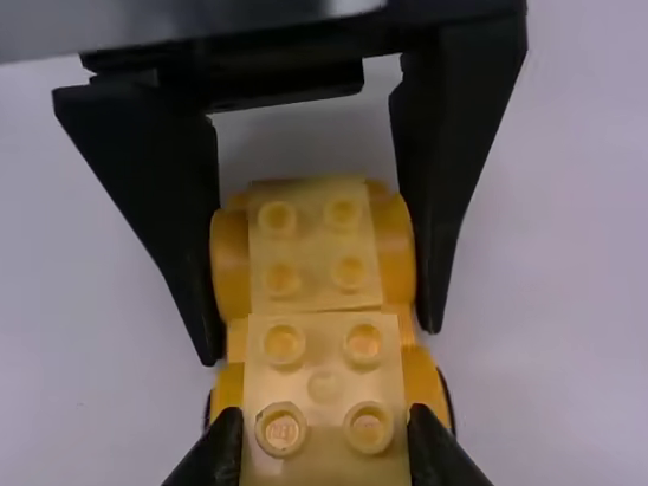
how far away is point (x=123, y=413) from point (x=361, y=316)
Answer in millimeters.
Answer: about 85 mm
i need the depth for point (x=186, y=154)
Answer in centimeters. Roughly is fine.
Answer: about 11 cm
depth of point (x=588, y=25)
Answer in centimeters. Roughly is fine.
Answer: about 21 cm
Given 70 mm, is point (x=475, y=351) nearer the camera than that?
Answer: no
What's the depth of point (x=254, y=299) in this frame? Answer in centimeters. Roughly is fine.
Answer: about 11 cm
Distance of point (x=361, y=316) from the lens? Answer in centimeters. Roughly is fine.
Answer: about 10 cm
